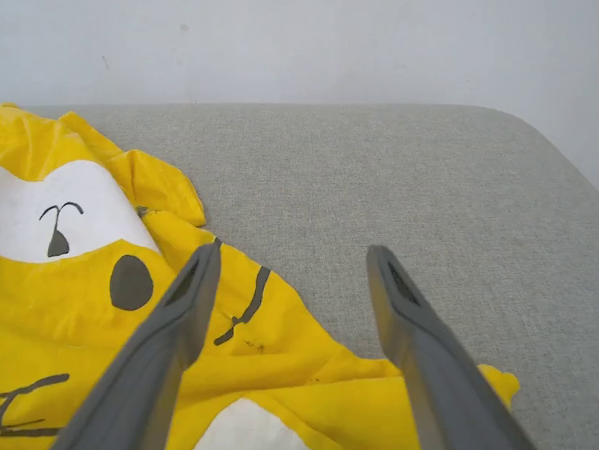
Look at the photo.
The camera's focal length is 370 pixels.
| pixel column 231, row 403 range from camera | 173 millimetres |
| range pixel column 8, row 45 to pixel column 541, row 268 | 688 millimetres |
| Distance (pixel column 265, row 440, pixel column 231, row 403) | 23 millimetres |
| pixel column 265, row 440 observed depth | 161 millimetres |
